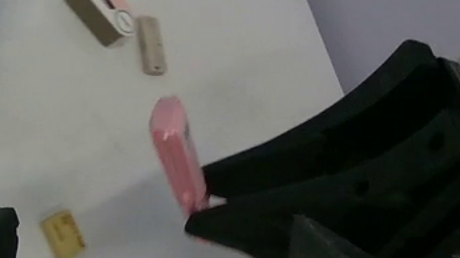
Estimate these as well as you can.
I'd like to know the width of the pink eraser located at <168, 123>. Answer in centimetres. 1.5
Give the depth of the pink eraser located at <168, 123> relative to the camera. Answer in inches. 8.1
